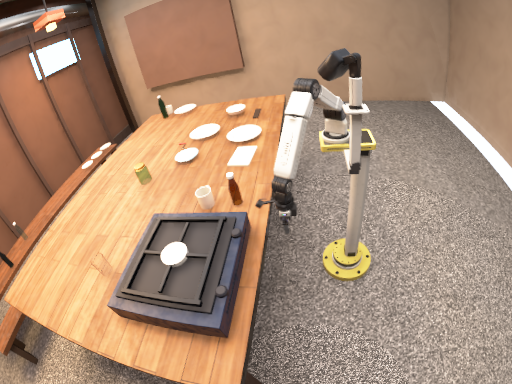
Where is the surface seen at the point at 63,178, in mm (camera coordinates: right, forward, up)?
(-3032, 3251, 213)

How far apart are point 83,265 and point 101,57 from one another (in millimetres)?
4575

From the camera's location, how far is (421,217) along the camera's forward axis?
191.5 cm

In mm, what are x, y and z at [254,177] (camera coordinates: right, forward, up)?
(-8, 1449, 82)

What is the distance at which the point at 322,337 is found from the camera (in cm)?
137.8

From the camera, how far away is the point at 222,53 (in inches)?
147.16

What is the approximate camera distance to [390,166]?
2523mm

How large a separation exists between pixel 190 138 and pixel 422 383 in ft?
7.917

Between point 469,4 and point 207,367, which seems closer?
point 207,367

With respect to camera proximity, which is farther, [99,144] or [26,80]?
[99,144]

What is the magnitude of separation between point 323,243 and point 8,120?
3.995m

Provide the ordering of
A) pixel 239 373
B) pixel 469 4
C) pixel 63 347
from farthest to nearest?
pixel 469 4 → pixel 63 347 → pixel 239 373

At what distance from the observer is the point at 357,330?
1.358 metres

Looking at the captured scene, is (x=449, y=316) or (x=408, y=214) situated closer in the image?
(x=449, y=316)

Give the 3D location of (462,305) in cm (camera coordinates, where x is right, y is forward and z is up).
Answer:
(141.9, 123.8, -78.0)

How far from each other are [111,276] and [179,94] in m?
4.118

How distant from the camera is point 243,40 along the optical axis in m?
3.661

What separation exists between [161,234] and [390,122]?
11.343 feet

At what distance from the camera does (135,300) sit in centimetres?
80.5

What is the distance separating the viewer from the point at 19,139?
2.352 m

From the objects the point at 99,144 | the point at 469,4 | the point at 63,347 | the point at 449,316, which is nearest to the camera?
the point at 449,316

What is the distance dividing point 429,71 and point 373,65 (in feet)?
3.524

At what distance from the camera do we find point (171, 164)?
69.30 inches
